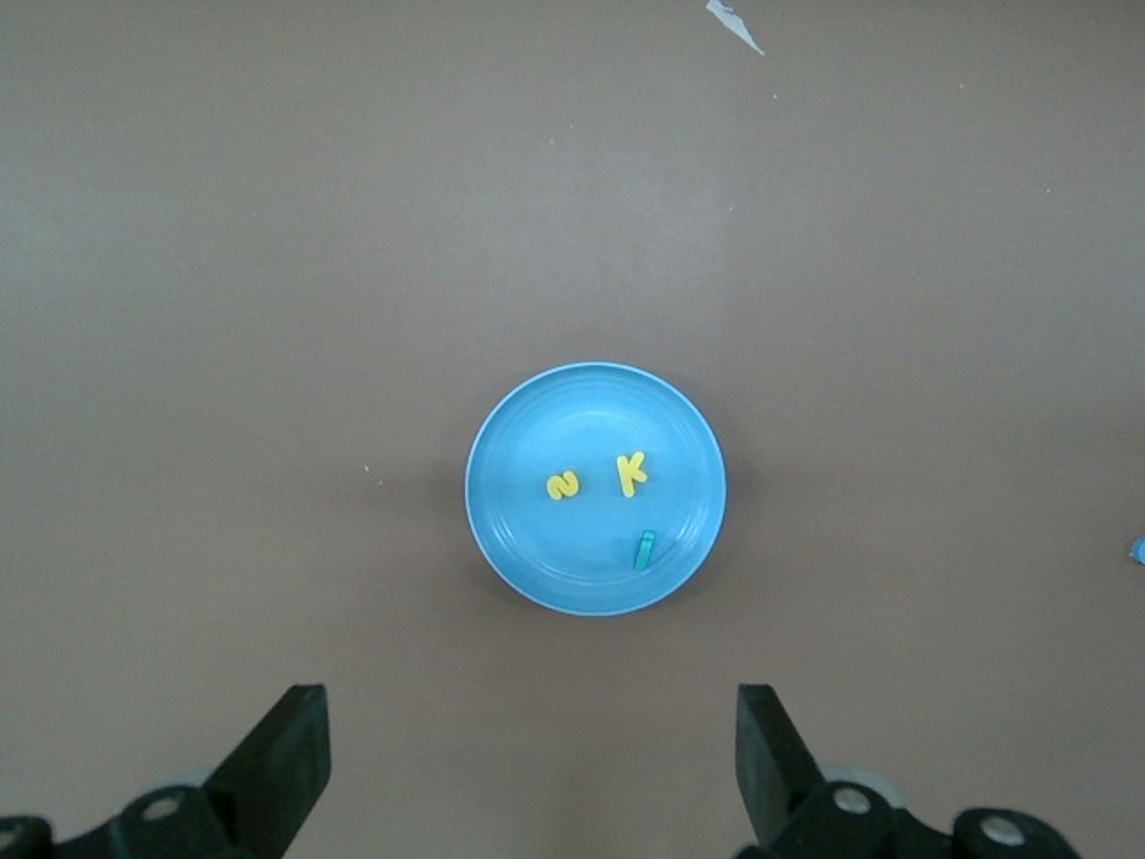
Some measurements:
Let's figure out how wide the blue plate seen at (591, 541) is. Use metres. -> 0.197
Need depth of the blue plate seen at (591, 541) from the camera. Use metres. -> 0.554
